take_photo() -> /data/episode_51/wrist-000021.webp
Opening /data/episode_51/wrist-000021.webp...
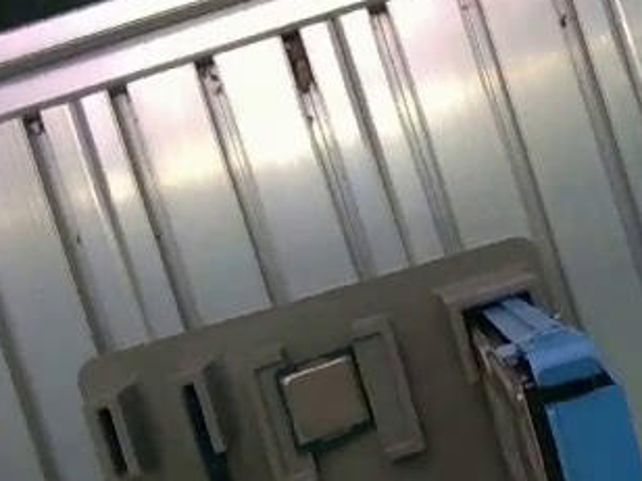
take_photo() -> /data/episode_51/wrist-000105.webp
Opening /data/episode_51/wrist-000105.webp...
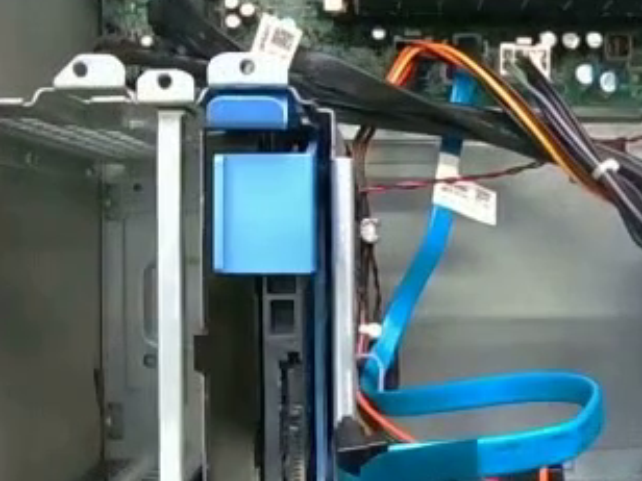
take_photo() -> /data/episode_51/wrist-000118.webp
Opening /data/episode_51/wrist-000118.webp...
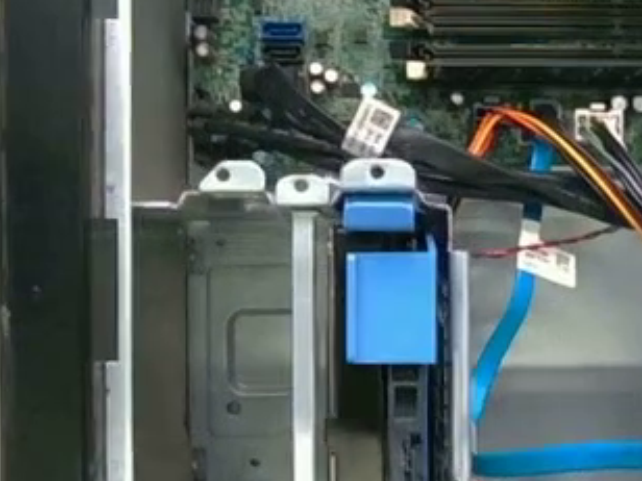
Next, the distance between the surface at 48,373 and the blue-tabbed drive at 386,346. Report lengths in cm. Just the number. 7.4
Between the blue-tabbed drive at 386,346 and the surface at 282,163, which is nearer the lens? blue-tabbed drive at 386,346
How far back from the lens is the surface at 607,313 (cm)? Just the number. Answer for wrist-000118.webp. 34.5
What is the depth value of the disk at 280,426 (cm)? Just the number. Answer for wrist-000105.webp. 18.8
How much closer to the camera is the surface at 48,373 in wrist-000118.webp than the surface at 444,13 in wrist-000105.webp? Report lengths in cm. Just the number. 12.2
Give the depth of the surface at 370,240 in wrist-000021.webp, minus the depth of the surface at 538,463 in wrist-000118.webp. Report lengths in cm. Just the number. 13.3
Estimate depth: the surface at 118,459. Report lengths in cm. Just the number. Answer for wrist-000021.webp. 34.9
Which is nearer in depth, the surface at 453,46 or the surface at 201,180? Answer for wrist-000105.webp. surface at 201,180
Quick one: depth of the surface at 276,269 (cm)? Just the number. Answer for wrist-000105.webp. 18.2
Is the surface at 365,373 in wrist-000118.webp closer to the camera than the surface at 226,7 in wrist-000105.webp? Yes.
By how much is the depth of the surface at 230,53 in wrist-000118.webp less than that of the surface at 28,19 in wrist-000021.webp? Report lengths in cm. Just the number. 89.7
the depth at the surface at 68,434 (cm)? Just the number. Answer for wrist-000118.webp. 18.4
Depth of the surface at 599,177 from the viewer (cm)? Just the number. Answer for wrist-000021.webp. 35.7
